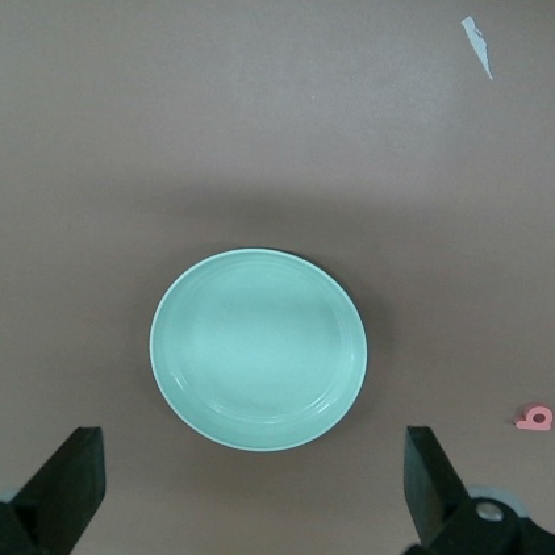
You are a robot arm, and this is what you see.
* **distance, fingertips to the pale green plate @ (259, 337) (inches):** 12.6
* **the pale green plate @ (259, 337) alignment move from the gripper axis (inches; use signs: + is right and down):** [-0.7, 2.1]
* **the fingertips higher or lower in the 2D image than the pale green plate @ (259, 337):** lower
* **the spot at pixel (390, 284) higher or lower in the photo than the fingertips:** higher
